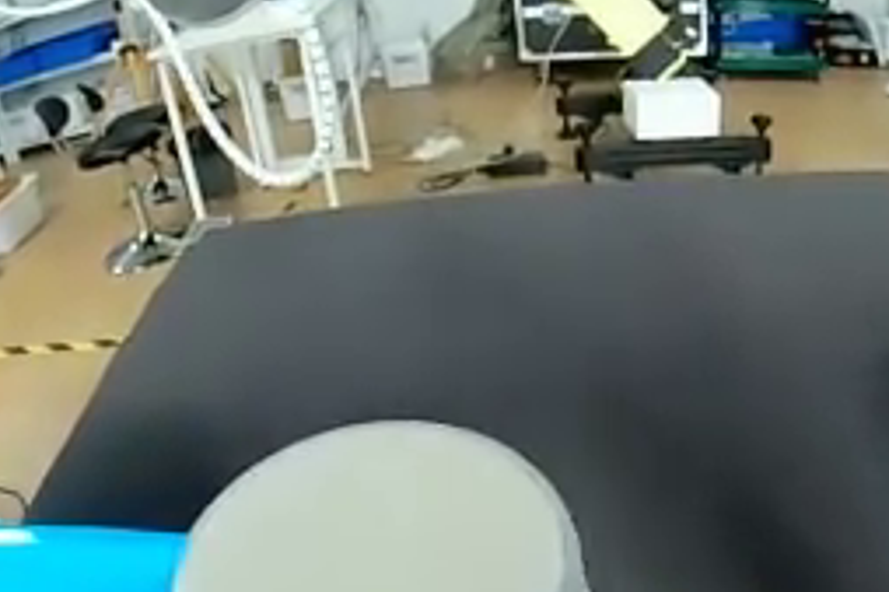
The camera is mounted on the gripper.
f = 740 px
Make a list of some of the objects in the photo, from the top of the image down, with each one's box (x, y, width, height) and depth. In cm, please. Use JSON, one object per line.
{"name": "white box", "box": [382, 42, 52, 46], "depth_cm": 369.7}
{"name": "white box", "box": [623, 77, 98, 63], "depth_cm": 227.3}
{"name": "black stool", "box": [77, 109, 105, 168], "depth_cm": 218.6}

